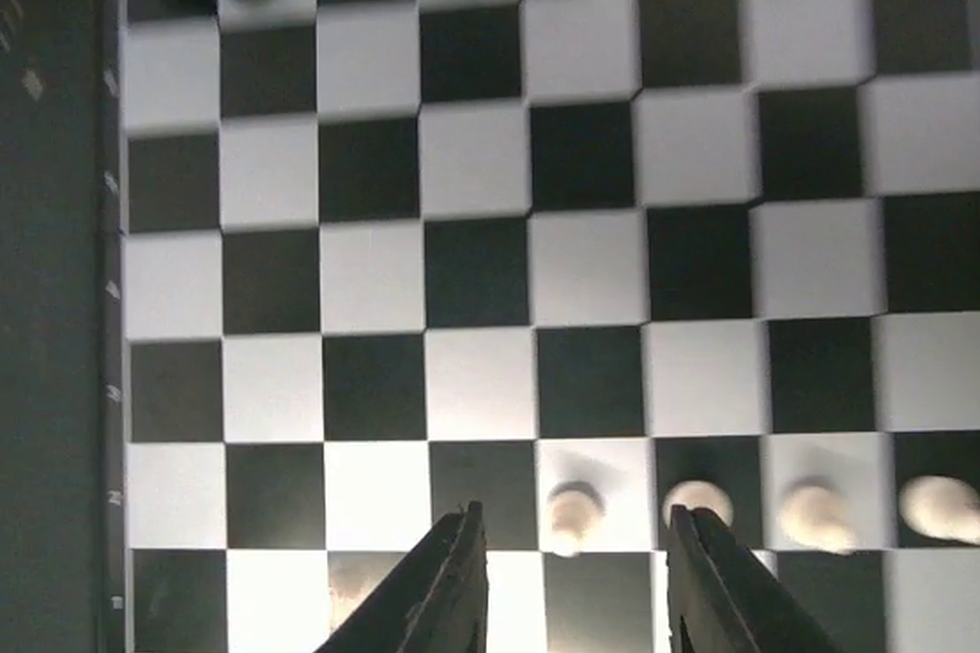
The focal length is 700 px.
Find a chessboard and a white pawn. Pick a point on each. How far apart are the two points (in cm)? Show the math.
Chessboard: pixel (489, 225), depth: about 19.8 cm
White pawn: pixel (941, 507), depth: about 17.4 cm
Difference in the image plane: about 13.9 cm
Depth difference = 19.8 - 17.4 = 2.4 cm
Straight-line distance = sqrt(difference in the image plane^2 + depth difference^2) = sqrt(13.9^2 + 2.4^2) = 14.1 cm
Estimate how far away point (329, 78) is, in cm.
20.5
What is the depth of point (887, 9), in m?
0.189
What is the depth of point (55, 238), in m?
0.226
